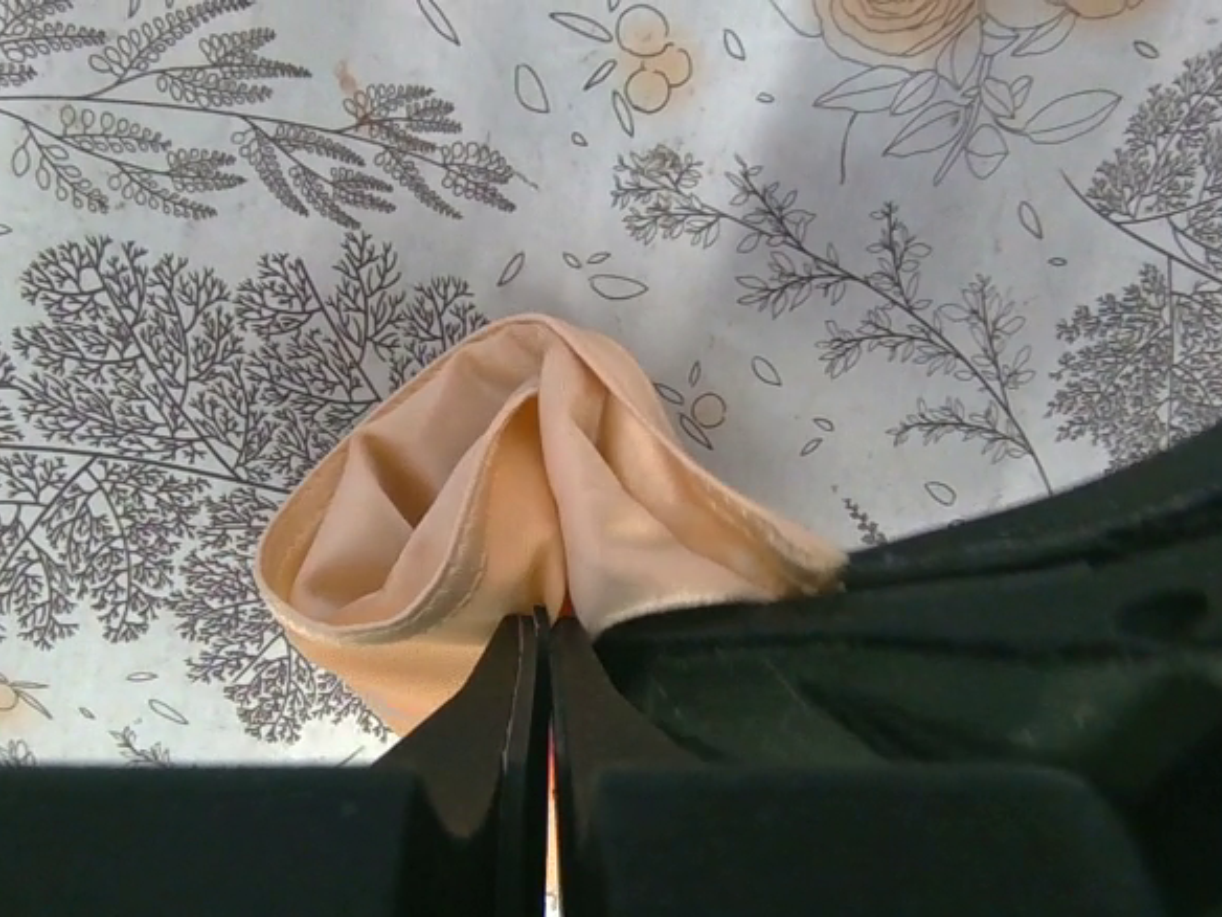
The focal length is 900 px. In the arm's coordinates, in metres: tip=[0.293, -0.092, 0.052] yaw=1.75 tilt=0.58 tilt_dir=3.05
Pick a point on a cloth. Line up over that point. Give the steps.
Cloth: pixel (513, 497)
Spot straight below the gripper: (512, 539)
Gap right in the picture ≈ -0.004 m
Gap up in the picture ≈ 0.020 m
Picture right, in the arm's axes = (cos(yaw), sin(yaw)) = (cos(1.75), sin(1.75)) = (-0.178, 0.984)
Picture up, in the arm's axes = (-sin(yaw), cos(yaw)) = (-0.984, -0.178)
Move = gap right * picture right + gap up * picture up = -0.004 * (-0.178, 0.984) + 0.020 * (-0.984, -0.178) = (-0.019, -0.007) m
New position = tip + move = (0.293, -0.092) + (-0.019, -0.007) = (0.274, -0.099) m
Length of the move = sqrt((-0.019)^2 + (-0.007)^2) = 0.02025 m
Lined up before moving (within 0.02 m)? 0.02025 >= 0.02, so no
